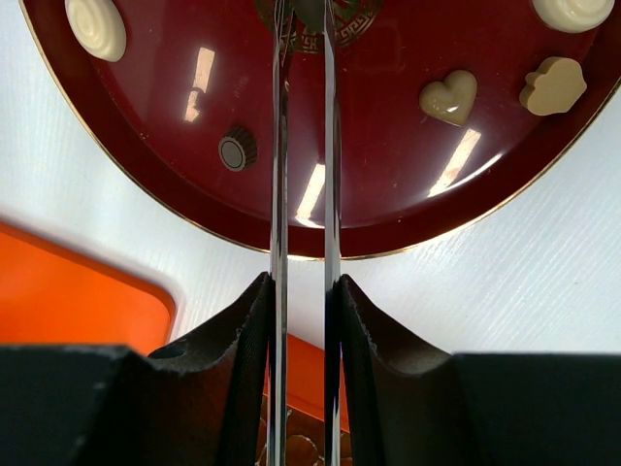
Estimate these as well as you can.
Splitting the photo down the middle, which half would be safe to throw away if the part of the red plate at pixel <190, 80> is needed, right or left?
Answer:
right
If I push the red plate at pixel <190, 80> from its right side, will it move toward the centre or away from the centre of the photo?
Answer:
away from the centre
